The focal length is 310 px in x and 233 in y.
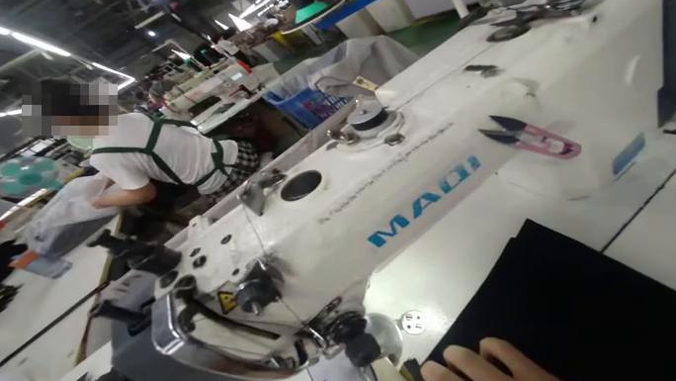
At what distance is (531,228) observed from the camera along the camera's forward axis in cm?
28.6

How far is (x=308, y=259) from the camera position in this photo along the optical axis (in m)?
0.182

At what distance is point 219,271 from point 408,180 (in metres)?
0.121

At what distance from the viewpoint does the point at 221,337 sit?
183 mm

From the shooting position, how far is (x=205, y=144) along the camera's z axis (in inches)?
55.65

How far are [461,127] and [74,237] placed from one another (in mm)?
1648

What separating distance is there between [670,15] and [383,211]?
29.4 cm

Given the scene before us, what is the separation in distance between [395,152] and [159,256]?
0.510 ft

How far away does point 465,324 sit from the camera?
30.5cm

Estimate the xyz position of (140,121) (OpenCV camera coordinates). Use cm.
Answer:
(-81.2, -38.4, 127.0)

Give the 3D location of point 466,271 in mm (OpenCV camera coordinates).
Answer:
(136, 109, 343)

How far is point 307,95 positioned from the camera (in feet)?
4.355

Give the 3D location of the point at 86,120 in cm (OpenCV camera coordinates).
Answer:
(-104.2, -39.1, 129.2)

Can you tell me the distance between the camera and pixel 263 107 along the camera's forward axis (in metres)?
1.872

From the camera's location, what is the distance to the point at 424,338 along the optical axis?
0.310 metres

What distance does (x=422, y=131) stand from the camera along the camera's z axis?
0.577ft
